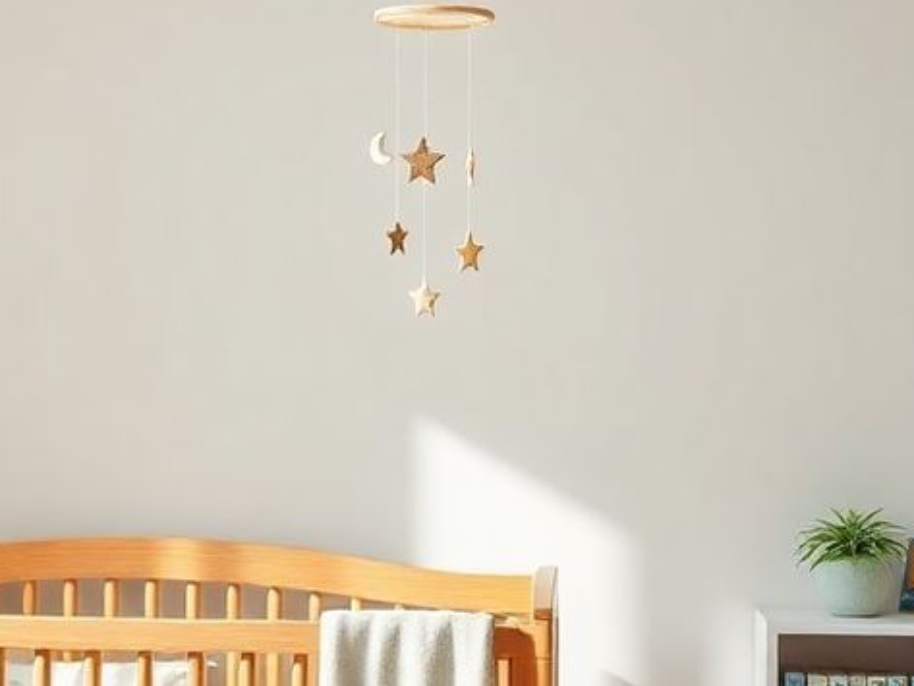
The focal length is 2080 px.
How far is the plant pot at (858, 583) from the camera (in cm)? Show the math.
Edges: (811, 577), (903, 573)
Real size ≈ 15.0 cm
Size in pixels = √((903 − 811)² + (577 − 573)²) = 92 px
Distance from the camera = focal length × real size ÷ size in pixels = 2080 × 15.0 ÷ 92 = 339.1 cm
